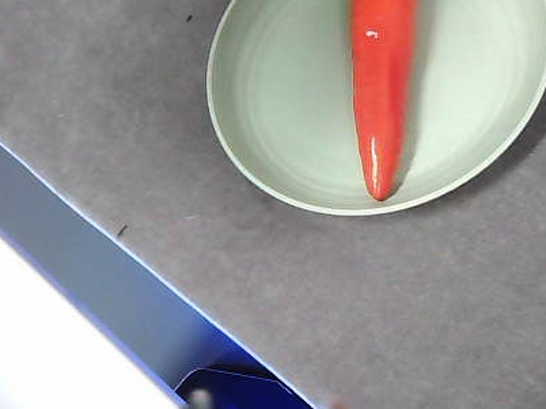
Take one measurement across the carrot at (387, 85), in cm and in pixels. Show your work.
Physical span ≈ 3.1 cm
Endpoints: (353, 85), (408, 85)
Apparent span = 408 - 353 = 55 px
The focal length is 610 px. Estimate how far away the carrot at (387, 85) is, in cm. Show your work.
Depth = focal length · physical span / apparent span = 610 · 3.1 / 55 = 34.4 cm
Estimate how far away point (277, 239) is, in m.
0.37
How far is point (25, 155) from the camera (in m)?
0.44
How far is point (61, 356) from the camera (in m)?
0.39
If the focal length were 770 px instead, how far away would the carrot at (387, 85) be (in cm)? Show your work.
Depth = focal length · physical span / apparent span = 770 · 3.1 / 55 = 43.4 cm
